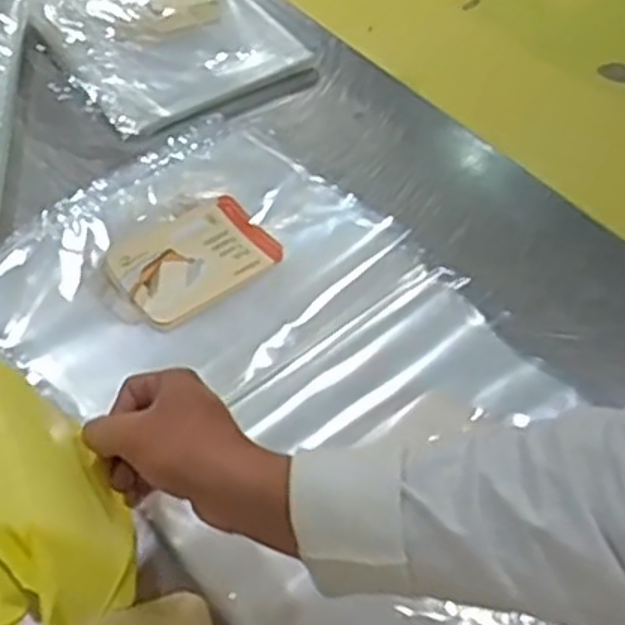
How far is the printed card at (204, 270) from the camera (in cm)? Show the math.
Opposite edges: (121, 296), (250, 217)
Real size ≈ 12.7 cm
Apparent size = √((250 − 121)² + (296 − 217)²) = 151 px
Focal length ≈ 870 px
Depth = focal length × real size / apparent size = 870 × 12.7 / 151 = 73.2 cm
